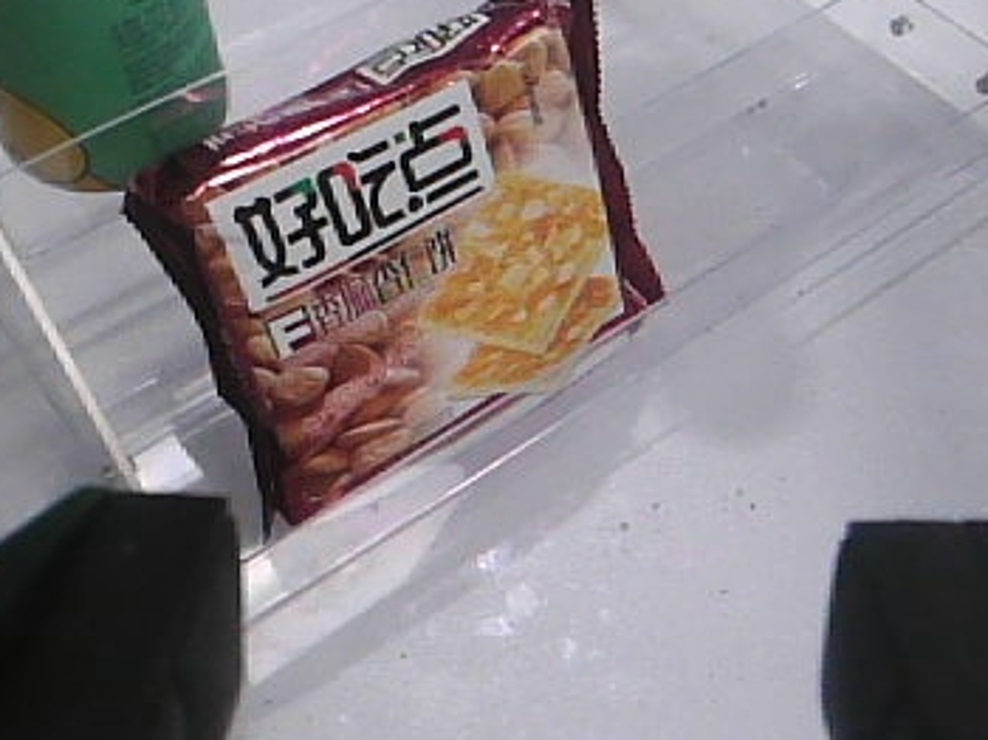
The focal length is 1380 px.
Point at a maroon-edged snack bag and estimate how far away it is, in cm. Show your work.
Location: (399, 249)
Edges: (209, 351), (610, 150)
Span in pixels = √((610 − 209)² + (351 − 150)²) = 449 px
Actual span ≈ 13.5 cm
Depth = focal length × actual span ÷ span in pixels = 1380 × 13.5 ÷ 449 = 41.5 cm
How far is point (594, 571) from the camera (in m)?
0.42
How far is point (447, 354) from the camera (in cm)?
41.1
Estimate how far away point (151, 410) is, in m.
0.46
